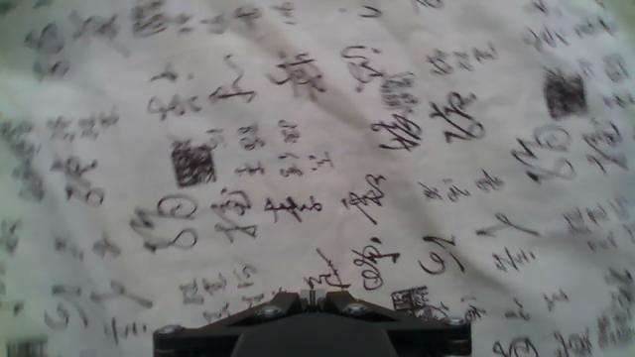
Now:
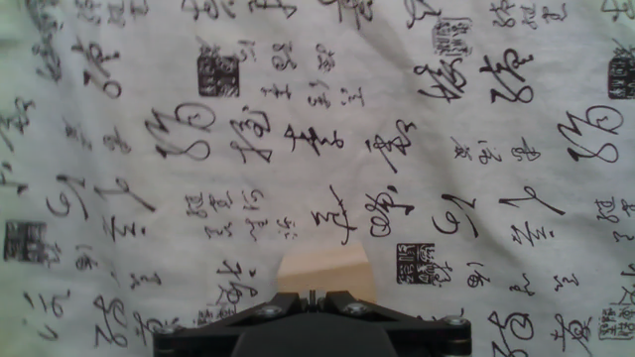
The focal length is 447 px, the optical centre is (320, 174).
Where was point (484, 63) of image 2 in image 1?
[433, 110]
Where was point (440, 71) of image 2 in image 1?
[394, 125]
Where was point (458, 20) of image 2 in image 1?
[401, 76]
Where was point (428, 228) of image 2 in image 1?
[417, 272]
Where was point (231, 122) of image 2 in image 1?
[212, 206]
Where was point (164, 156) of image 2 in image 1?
[153, 251]
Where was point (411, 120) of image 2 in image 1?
[379, 173]
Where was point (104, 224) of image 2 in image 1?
[105, 328]
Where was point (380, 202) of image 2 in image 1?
[367, 255]
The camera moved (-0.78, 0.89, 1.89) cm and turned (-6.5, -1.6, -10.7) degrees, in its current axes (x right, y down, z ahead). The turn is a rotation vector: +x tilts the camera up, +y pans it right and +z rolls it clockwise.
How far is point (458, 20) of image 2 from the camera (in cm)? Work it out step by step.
Same point in image 1: (401, 76)
Lens distortion: small
Without the rotation = (401, 76) rotated by (6.5, 1.6, 10.7) degrees = (439, 40)
Disparity in y = 40 - 20 = 20 px
Pixels from centre = 40 - 174 = -134 px
Depth = (focal length × move down - pixels from centre × move ahead) / disparity = (447 × 0.89 - (-134) × 1.89) / 20 = (397.83 - (-253.26)) / 20 = 651.09 / 20 = 32.6 cm
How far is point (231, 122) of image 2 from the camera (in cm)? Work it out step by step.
Same point in image 1: (212, 206)
Lens distortion: small
Without the rotation = (212, 206) rotated by (6.5, 1.6, 10.7) degrees = (226, 136)
Disparity in y = 136 - 122 = 14 px
Pixels from centre = 136 - 174 = -38 px
Depth = (focal length × move down - pixels from centre × move ahead) / disparity = (447 × 0.89 - (-38) × 1.89) / 14 = (397.83 - (-71.82)) / 14 = 469.65 / 14 = 33.5 cm
